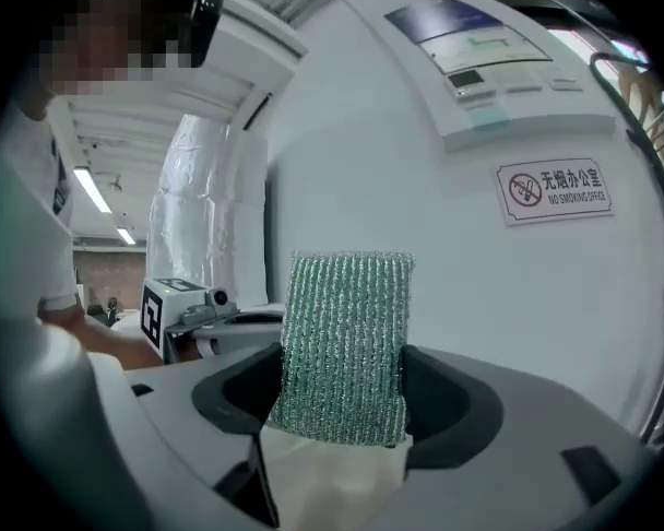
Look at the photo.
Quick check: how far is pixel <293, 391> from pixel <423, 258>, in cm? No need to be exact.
31 centimeters.

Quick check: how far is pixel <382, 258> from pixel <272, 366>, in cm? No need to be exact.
9 centimeters.

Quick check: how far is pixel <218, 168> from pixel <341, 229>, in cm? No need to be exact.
46 centimeters.

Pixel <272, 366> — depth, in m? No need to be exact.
0.07 meters.

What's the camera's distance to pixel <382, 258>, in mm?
100 millimeters.

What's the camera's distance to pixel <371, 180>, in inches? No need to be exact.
15 inches.

